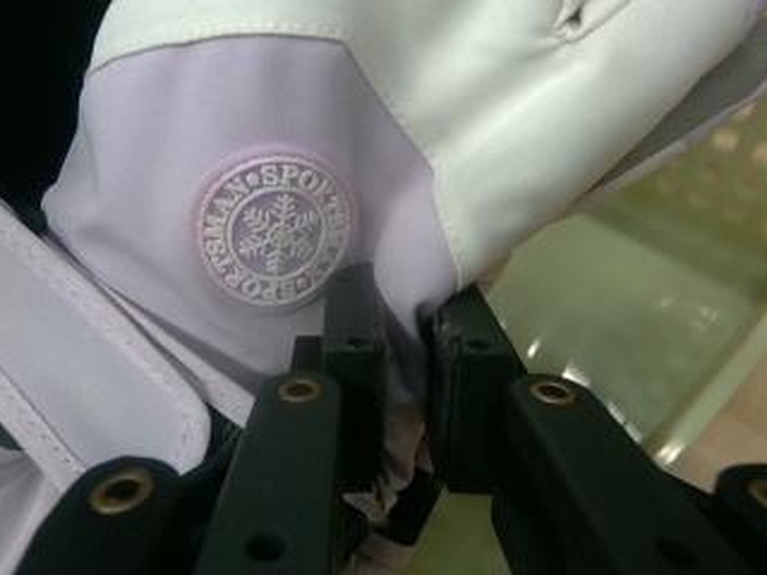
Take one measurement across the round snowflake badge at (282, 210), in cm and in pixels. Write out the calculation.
Physical span: about 2.7 cm
Edges: (225, 288), (317, 165)
Apparent span = sqrt((317 - 225)^2 + (288 - 165)^2) = 154 px
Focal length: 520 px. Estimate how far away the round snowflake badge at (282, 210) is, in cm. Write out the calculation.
Depth = focal length * physical span / apparent span = 520 * 2.7 / 154 = 9.1 cm
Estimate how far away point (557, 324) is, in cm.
23.6
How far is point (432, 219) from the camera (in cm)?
9.0
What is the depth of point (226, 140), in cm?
8.4
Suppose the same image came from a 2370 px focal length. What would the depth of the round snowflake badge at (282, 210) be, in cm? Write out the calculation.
Depth = focal length * physical span / apparent span = 2370 * 2.7 / 154 = 41.6 cm
